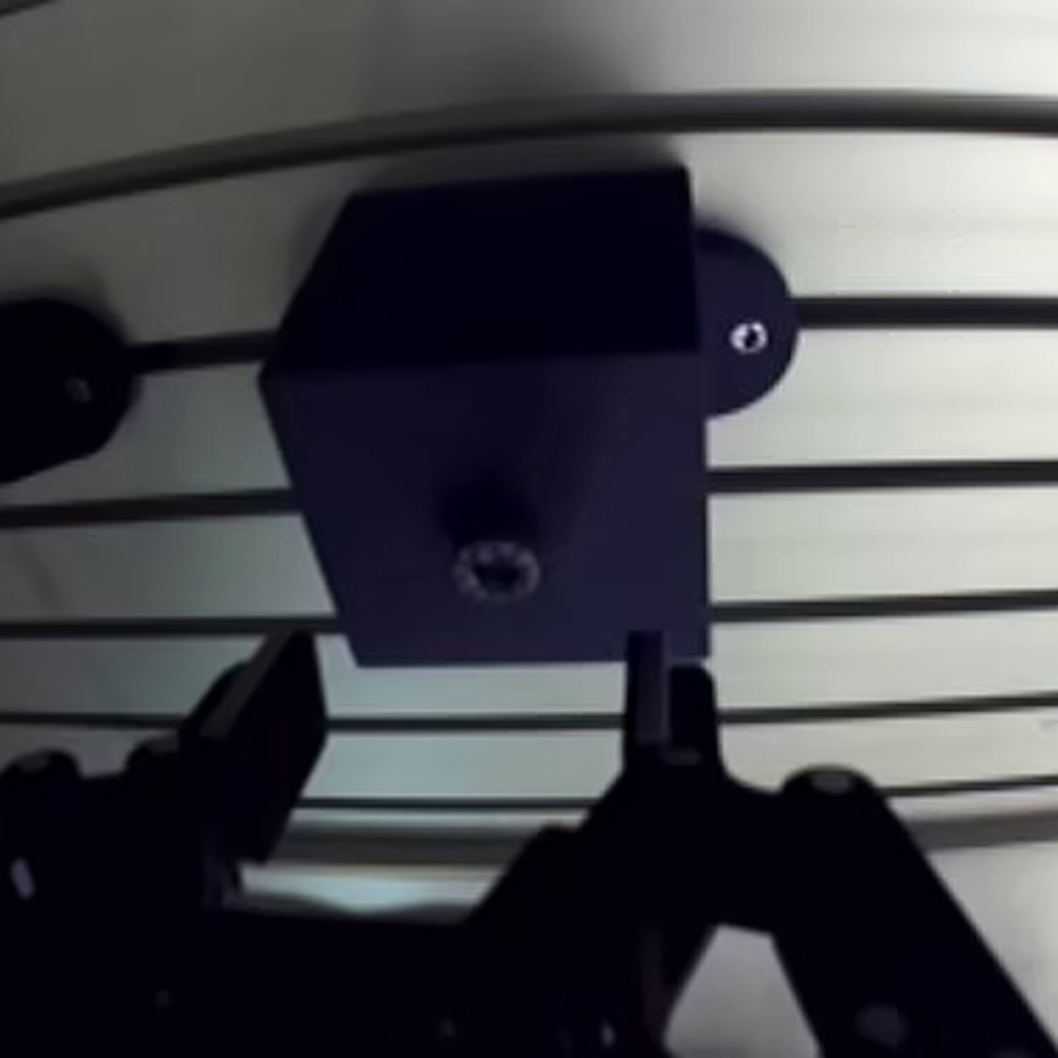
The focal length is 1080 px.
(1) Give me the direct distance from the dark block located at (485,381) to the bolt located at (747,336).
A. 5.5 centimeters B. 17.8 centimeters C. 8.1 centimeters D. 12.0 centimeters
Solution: C
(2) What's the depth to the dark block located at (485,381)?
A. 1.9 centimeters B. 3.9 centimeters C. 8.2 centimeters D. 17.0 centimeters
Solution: D
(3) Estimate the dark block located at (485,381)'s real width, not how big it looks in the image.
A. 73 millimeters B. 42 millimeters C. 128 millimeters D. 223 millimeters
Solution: A
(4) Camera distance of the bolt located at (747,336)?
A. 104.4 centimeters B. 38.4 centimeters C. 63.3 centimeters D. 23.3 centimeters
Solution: D
